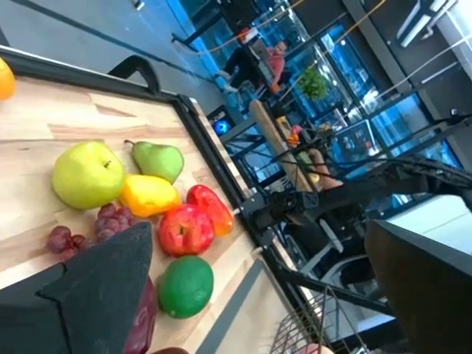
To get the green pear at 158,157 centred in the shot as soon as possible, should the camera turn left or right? left
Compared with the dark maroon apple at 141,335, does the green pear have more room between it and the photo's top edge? no
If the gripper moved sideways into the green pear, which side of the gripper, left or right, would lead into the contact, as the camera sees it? left
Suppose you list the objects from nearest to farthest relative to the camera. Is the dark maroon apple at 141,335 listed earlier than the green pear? yes
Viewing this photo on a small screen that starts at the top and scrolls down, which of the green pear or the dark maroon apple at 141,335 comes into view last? the dark maroon apple
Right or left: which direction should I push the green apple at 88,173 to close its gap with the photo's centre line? right
